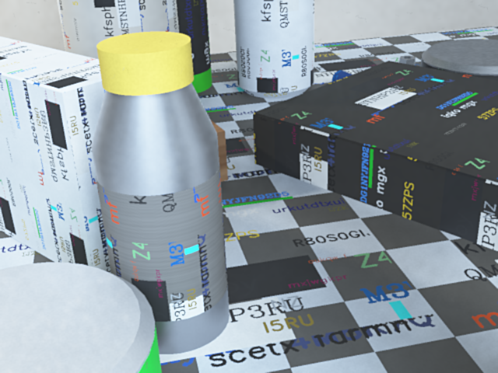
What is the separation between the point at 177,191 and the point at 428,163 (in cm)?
14.1

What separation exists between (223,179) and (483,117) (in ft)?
0.481

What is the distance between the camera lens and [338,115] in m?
0.364

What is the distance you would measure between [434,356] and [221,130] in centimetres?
17.6

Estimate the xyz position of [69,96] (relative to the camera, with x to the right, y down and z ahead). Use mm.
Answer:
(-67, -34, 243)

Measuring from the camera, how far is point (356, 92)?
40.0cm

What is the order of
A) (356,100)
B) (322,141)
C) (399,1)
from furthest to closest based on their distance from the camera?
(399,1) → (356,100) → (322,141)

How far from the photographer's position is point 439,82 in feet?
1.346

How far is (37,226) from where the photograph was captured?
295 mm

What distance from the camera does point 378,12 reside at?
904mm

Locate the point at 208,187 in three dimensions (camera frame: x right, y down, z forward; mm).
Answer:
(-14, 0, 218)

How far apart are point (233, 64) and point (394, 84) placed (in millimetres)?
212

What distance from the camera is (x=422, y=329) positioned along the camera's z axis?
0.244 m

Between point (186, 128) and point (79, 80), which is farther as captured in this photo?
point (79, 80)

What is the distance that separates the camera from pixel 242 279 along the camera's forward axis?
0.915ft

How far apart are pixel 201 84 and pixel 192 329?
12.31 inches

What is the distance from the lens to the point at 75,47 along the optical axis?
408 mm

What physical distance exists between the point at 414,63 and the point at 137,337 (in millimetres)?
432

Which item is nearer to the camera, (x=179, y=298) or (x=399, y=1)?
(x=179, y=298)

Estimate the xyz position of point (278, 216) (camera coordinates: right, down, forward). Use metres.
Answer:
(0.015, 0.015, 0.328)

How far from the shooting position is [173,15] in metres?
0.419

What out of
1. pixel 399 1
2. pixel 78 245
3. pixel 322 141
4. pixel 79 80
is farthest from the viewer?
pixel 399 1
